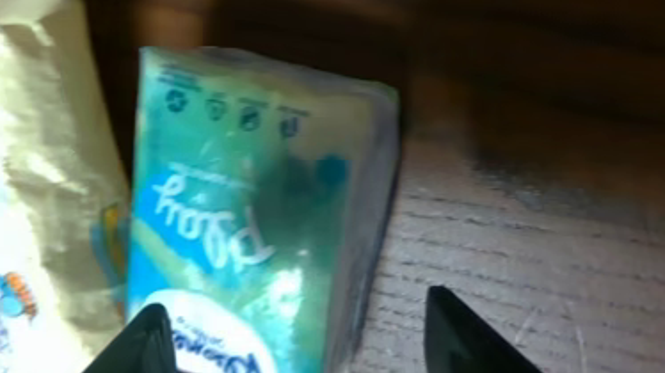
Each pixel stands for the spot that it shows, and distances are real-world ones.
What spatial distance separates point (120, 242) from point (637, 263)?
4.59 inches

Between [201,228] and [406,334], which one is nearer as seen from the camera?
[201,228]

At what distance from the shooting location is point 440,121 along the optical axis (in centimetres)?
12.5

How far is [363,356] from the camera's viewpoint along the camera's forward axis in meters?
0.149

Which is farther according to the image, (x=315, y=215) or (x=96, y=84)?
(x=96, y=84)

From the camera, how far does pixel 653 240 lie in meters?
0.118

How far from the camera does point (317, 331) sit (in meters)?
0.115

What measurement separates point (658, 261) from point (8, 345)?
156 millimetres

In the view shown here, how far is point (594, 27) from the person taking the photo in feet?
0.362

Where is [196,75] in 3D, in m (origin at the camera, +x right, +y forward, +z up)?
(-0.027, 0.112, 0.022)

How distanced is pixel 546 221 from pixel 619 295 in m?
0.020

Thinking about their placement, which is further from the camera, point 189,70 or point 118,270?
point 118,270

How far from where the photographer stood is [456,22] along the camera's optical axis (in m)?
0.118

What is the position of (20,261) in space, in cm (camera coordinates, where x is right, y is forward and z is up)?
(-7.5, 13.4, -1.8)

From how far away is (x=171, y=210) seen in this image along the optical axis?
0.119m

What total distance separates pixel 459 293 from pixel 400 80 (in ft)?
0.163

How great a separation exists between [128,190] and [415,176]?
74 mm

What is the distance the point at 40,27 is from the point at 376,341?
106 mm

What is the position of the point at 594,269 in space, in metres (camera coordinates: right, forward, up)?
(0.053, 0.123, -0.016)

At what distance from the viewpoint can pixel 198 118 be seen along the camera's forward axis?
112mm

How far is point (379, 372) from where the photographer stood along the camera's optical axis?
148 millimetres
